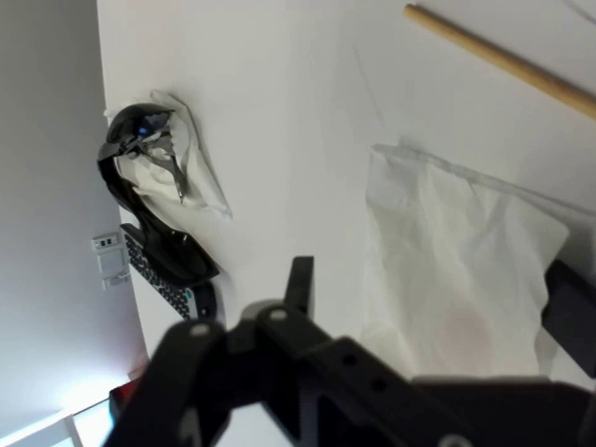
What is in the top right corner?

A thin wooden stick

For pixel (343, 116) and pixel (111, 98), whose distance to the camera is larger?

Pixel (111, 98) is further away.

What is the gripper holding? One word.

Nothing

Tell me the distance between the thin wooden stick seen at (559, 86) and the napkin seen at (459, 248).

Close to 6.8 centimeters.

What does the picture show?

A black robot gripper over a white table with a wooden stick, crumpled thin white sheets, a shiny black object and a black keyboard.

